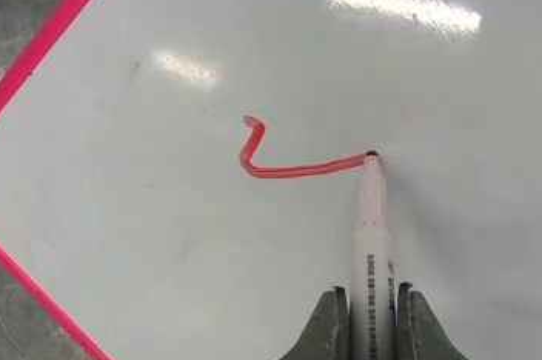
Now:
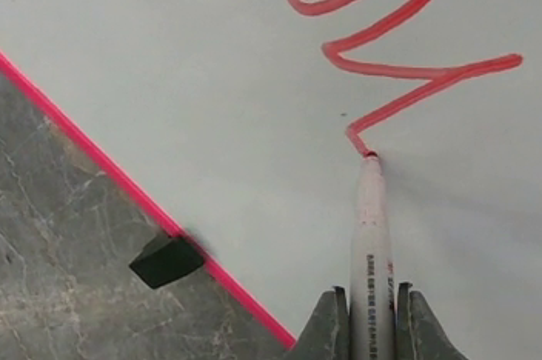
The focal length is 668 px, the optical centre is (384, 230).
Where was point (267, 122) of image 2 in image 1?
[264, 357]
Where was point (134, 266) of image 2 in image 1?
out of view
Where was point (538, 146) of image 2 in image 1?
out of view
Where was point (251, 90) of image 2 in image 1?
[253, 332]
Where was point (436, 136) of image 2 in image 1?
out of view
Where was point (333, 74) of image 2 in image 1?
hidden
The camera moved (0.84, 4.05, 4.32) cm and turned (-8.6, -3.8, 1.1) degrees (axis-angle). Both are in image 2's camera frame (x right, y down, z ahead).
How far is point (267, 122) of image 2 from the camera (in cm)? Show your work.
In image 1: (264, 357)
Lens distortion: small
With the camera's turn undone = (264, 357) rotated by (8.6, 3.8, -1.1) degrees = (312, 256)
Parallax in y = 256 - 122 = 134 px
Pixels from centre = 256 - 230 = 26 px
Depth = (focal length * move down - pixels from centre * move ahead) / parallax = (668 * 4.05 - 26 * 4.32) / 134 = (2705.4 - 112.32) / 134 = 2593.08 / 134 = 19.4 cm
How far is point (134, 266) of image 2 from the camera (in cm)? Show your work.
In image 1: out of view, so can't triangulate
Depth by eye ~ 23.3 cm
